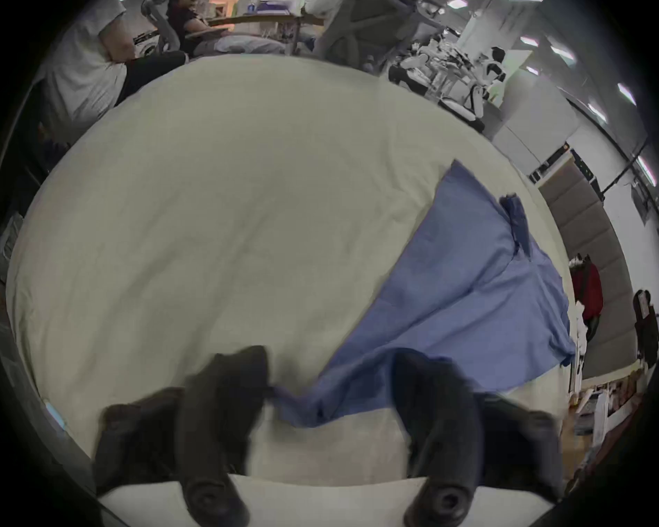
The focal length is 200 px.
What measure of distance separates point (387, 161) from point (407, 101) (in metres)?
0.465

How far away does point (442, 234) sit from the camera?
209 mm

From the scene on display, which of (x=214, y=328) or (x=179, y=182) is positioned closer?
(x=214, y=328)

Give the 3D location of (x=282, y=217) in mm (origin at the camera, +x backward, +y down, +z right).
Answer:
(-170, -41, -42)

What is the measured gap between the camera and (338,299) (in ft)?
0.503

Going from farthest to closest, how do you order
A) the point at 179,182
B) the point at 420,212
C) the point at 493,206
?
1. the point at 493,206
2. the point at 420,212
3. the point at 179,182

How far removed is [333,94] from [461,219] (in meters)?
0.374

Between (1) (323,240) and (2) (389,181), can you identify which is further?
(2) (389,181)

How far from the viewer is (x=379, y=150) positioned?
256 millimetres

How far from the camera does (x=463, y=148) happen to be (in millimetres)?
401

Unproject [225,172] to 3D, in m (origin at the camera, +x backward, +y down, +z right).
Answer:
(-0.178, -0.097, -0.111)

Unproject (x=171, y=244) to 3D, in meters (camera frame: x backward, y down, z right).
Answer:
(-0.139, -0.018, -0.141)

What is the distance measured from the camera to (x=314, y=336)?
0.139 meters

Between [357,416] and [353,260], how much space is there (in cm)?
13.2

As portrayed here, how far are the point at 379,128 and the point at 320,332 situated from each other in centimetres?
34.4

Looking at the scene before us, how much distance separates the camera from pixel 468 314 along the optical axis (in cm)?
17.7

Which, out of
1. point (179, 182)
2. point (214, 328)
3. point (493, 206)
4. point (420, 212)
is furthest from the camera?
point (493, 206)

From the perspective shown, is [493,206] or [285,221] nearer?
[285,221]

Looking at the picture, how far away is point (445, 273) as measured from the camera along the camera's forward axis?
18.3 centimetres

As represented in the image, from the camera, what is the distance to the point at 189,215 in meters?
0.152

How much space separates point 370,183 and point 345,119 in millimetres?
166

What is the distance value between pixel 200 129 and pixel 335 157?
20.3cm

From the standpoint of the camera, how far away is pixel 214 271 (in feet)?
0.464
